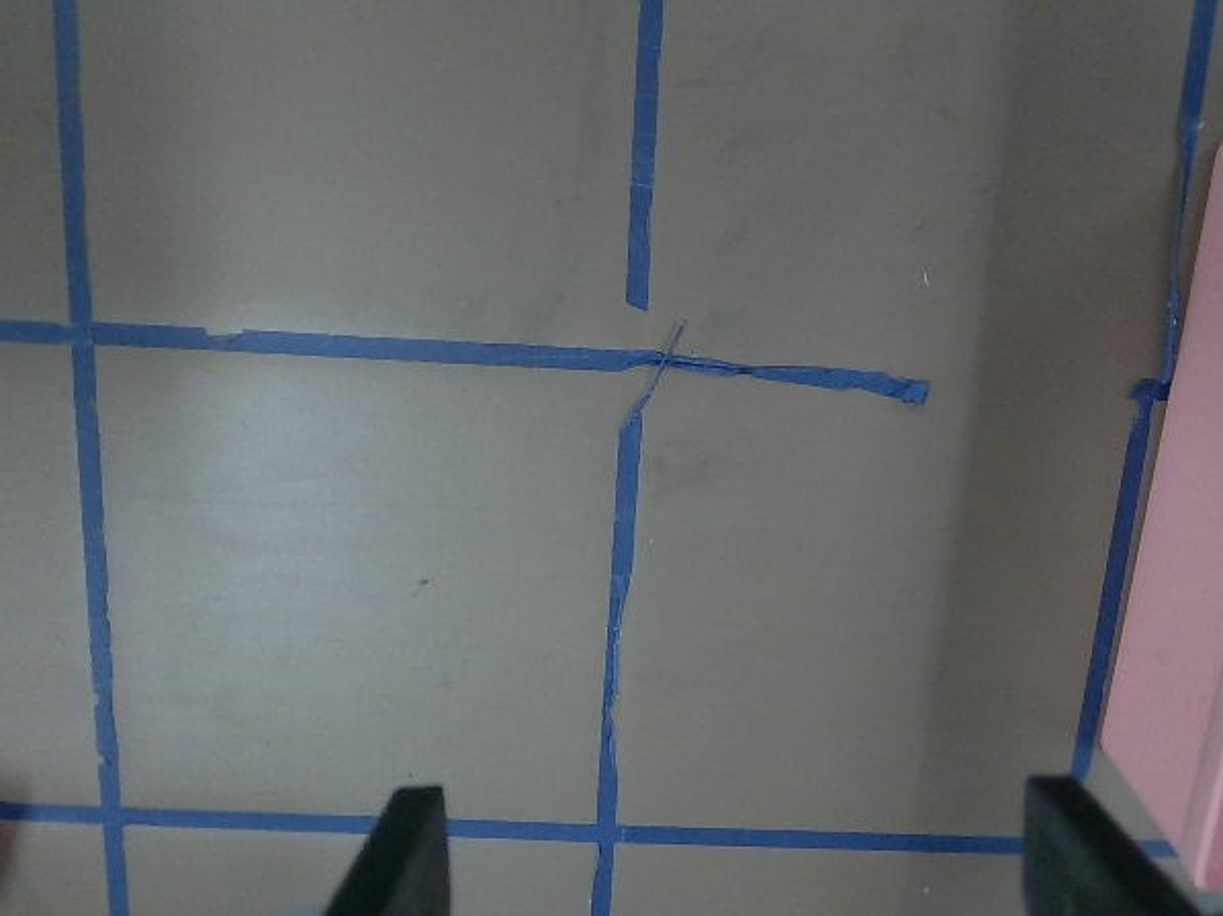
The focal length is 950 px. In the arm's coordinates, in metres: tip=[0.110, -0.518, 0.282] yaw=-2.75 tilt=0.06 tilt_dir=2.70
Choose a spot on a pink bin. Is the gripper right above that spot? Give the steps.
Pink bin: pixel (1207, 724)
Where the gripper would land: (664, 496)
Offset right in the image: about 0.212 m
Offset up in the image: about -0.083 m
Image right, in the arm's axes = (cos(yaw), sin(yaw)) = (cos(-2.75), sin(-2.75)) = (-0.924, -0.382)
Image up, in the arm's axes = (-sin(yaw), cos(yaw)) = (0.382, -0.924)
Move = offset right * image right + offset up * image up = 0.212 * (-0.924, -0.382) + (-0.083) * (0.382, -0.924) = (-0.228, -0.004) m
Goal = tip + move = (0.110, -0.518) + (-0.228, -0.004) = (-0.118, -0.522) m
Distance to move = sqrt((-0.228)^2 + (-0.004)^2) = 0.228 m
Lined up (within 0.02 m)? 0.228 >= 0.02, so no
